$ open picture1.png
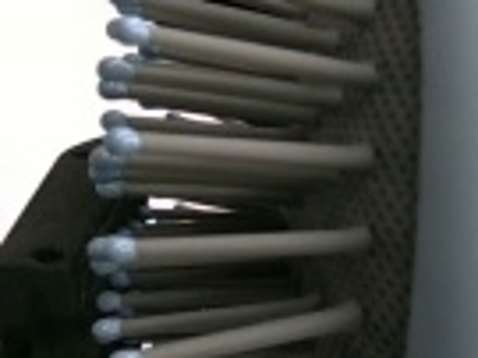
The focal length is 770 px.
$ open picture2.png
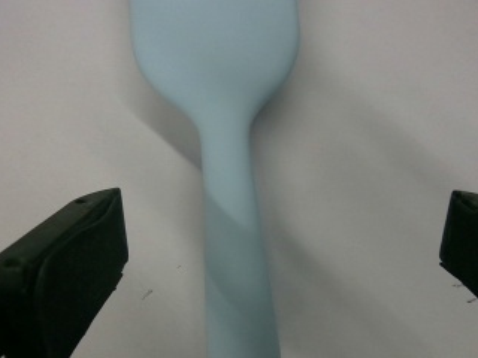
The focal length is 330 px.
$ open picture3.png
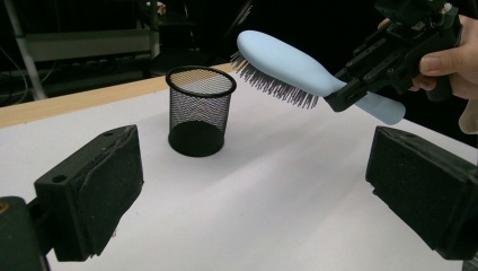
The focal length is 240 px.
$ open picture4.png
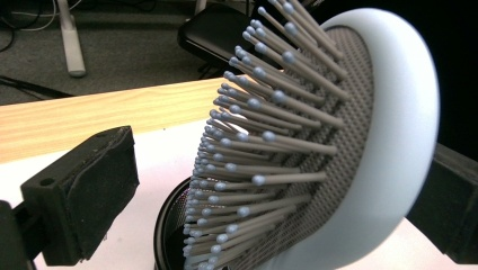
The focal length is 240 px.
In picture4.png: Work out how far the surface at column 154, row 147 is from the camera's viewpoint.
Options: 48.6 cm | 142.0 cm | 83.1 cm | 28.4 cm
28.4 cm

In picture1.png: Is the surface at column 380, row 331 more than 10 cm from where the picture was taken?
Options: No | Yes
No

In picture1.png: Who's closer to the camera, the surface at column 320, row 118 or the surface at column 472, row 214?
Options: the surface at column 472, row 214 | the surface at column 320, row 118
the surface at column 472, row 214

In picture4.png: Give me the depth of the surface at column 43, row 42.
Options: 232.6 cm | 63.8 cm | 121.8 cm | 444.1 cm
121.8 cm

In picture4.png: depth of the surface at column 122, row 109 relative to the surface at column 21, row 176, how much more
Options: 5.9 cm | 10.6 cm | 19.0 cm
10.6 cm

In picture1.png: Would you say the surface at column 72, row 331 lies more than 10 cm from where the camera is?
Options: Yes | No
No

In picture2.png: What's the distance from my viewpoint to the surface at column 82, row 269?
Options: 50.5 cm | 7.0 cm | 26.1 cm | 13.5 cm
7.0 cm

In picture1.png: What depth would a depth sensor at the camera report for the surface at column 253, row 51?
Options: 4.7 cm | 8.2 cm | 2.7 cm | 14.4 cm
8.2 cm

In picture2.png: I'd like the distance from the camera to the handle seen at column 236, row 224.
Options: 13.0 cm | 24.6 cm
13.0 cm

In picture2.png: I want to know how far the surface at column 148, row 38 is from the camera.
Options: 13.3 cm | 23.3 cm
13.3 cm

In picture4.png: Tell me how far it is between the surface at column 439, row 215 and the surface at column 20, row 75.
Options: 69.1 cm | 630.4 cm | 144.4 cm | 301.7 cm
144.4 cm

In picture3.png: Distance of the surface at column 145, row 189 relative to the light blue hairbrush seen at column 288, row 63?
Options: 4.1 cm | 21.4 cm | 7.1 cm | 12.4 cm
21.4 cm

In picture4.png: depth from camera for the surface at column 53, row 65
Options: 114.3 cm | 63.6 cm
114.3 cm

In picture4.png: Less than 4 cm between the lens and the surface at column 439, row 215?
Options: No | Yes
No

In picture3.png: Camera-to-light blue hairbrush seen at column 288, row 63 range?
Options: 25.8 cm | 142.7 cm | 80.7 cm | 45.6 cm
25.8 cm

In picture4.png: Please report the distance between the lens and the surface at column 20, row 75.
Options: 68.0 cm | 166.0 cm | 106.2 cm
106.2 cm

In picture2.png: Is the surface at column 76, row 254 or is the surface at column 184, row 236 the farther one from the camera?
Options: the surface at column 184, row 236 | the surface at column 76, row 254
the surface at column 184, row 236

